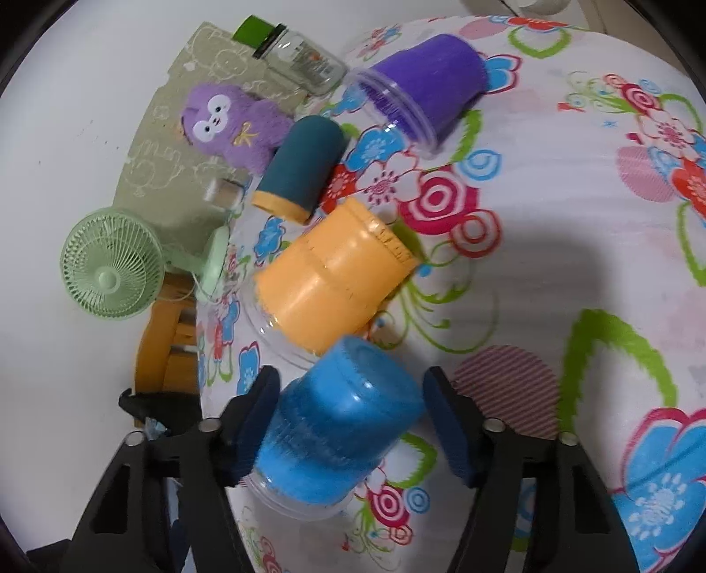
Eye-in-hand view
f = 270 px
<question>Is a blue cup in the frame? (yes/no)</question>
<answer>Yes.</answer>
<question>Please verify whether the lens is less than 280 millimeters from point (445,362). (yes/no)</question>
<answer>Yes.</answer>
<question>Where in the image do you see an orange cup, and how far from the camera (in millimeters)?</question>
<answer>(331,273), 124 millimeters</answer>
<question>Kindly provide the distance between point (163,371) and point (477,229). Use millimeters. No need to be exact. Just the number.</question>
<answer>1004</answer>
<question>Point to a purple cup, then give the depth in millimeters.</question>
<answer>(423,83), 112 millimeters</answer>
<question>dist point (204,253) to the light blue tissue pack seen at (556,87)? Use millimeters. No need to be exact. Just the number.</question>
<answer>Not in view.</answer>
